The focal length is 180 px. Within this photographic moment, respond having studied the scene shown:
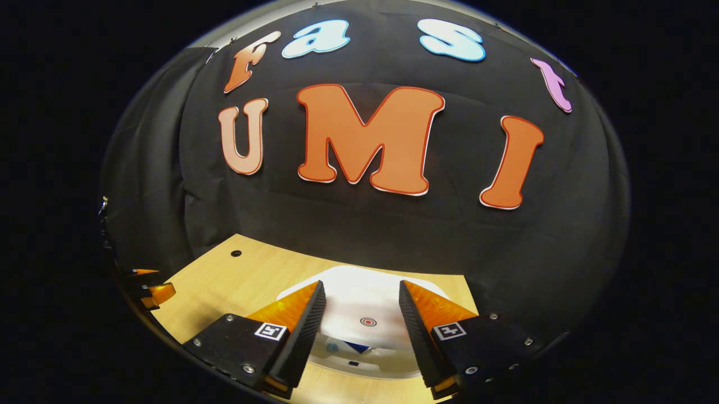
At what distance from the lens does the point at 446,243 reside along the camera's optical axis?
449 mm

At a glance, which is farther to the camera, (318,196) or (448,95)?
(318,196)

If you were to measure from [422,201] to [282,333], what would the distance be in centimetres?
40.1

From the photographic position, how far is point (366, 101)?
1.050ft

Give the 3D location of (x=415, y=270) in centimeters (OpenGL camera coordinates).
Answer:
(17.5, -23.4, -52.6)

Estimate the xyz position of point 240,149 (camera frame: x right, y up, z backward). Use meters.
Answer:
(-0.391, 0.211, -0.462)

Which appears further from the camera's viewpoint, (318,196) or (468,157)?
(318,196)

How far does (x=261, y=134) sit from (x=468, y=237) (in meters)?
0.66

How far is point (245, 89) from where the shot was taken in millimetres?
356

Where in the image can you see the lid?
[365,306]

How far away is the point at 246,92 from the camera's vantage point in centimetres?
35.9

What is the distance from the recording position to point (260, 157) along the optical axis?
45.5 centimetres

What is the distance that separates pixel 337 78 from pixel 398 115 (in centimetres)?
17.4

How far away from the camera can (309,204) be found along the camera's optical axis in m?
0.49

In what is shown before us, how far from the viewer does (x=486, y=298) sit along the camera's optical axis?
50.6cm

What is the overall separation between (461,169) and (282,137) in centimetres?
44.6

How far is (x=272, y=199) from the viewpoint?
1.722ft
